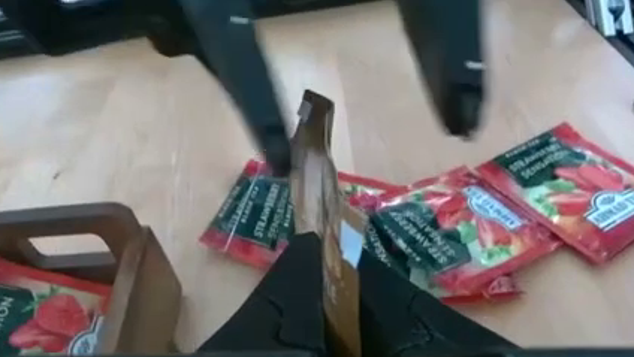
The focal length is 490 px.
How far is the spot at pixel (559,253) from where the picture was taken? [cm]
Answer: 23.3 centimetres
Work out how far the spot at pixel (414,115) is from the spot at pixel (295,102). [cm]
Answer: 8.4 centimetres
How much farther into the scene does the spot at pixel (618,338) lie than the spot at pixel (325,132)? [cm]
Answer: 10.4 centimetres
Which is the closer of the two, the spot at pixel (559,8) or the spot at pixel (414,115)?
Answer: the spot at pixel (414,115)
